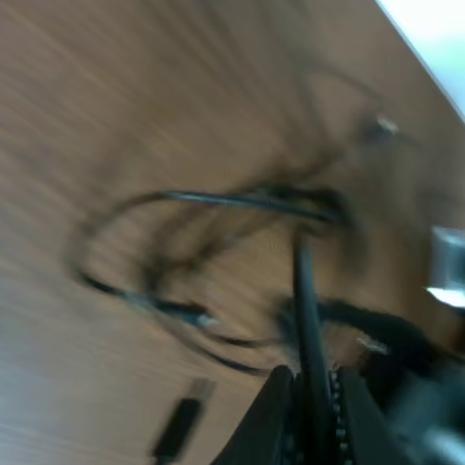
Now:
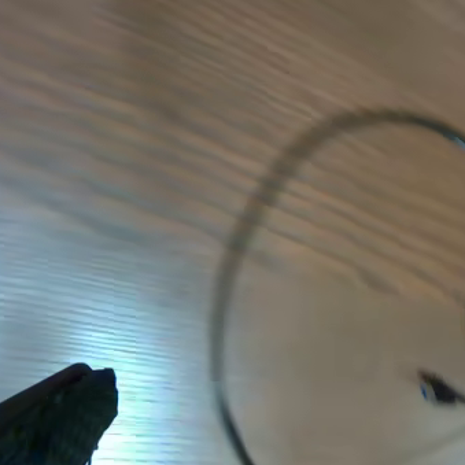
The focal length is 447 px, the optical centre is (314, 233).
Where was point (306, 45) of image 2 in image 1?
[165, 140]
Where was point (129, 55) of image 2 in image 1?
[3, 103]
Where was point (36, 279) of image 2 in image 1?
out of view
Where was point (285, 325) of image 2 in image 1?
[85, 380]
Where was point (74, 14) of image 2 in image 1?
out of view
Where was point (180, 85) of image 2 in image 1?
[43, 140]
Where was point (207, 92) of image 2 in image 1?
[67, 152]
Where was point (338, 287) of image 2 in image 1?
[147, 352]
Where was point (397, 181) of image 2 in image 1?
[222, 267]
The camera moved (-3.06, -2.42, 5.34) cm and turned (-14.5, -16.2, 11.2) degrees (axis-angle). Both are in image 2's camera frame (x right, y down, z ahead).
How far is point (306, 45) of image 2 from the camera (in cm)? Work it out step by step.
In image 1: (165, 140)
Lens distortion: small
Corrected for the turn = (165, 140) rotated by (14.5, 16.2, -11.2) degrees = (264, 43)
Parallax in x = 264 − 306 = -42 px
Pixels from centre = 264 − 314 = -50 px
Depth = (focal length × move right − pixels from centre × move ahead) ÷ parallax = (447 × (-3.06) − (-50) × 5.34) ÷ (-42) = (-1367.82 − (-267)) ÷ (-42) = -1100.82 ÷ (-42) = 26.2 cm
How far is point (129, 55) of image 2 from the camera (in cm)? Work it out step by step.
In image 1: (3, 103)
Lens distortion: too large to triangulate
Depth ≈ 22.0 cm
